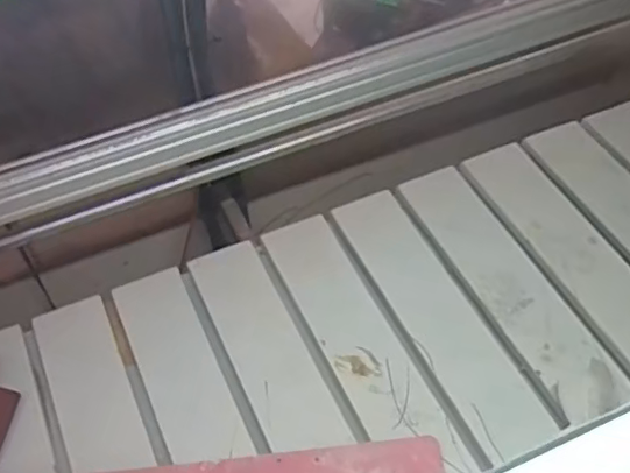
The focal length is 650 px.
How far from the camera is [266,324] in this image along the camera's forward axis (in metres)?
0.78

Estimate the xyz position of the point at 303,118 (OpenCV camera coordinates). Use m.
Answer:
(-0.016, -0.127, 0.757)

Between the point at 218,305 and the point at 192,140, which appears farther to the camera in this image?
the point at 218,305

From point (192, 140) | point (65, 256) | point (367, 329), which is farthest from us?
point (65, 256)

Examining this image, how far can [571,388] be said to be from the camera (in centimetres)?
71.5

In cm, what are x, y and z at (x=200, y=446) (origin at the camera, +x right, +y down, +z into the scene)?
(-12.7, 23.4, 68.3)

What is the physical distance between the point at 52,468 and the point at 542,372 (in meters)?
0.56

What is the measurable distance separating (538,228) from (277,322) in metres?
0.37

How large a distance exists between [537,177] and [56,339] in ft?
2.22

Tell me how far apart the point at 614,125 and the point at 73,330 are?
82.0 centimetres

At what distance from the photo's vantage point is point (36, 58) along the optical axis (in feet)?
3.55

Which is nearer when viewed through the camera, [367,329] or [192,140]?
[192,140]

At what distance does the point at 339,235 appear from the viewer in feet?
2.87

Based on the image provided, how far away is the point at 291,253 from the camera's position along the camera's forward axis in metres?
0.86

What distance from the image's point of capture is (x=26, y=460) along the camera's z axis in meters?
0.66

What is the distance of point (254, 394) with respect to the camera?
722mm

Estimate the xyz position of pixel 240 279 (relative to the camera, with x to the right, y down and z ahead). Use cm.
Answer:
(-9.8, 5.9, 82.8)

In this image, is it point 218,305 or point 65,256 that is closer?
point 218,305

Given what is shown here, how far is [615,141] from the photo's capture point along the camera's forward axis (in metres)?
1.00

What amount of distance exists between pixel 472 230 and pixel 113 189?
18.23 inches

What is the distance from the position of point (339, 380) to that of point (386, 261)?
0.607ft

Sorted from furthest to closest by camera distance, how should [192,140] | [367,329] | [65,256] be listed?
1. [65,256]
2. [367,329]
3. [192,140]

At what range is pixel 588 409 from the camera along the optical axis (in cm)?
69.4
